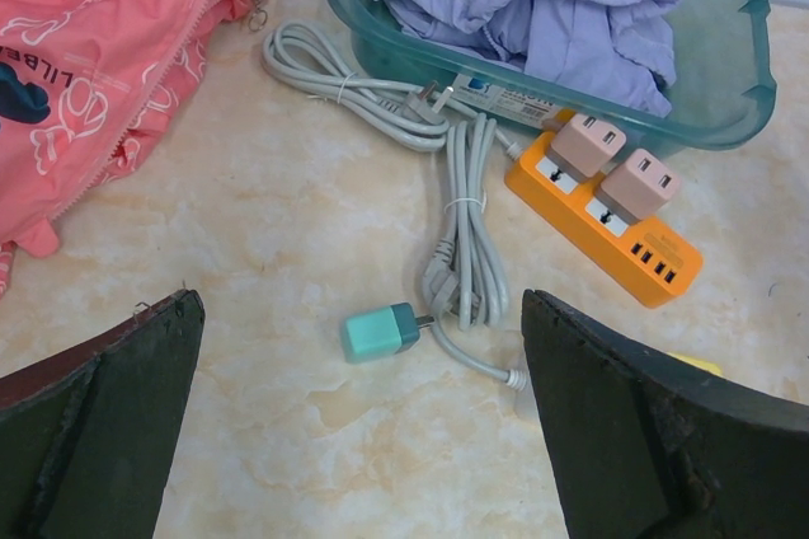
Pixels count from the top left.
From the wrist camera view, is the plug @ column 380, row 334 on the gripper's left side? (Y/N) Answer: N.
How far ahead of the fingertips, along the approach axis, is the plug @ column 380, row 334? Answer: 9.4 centimetres.
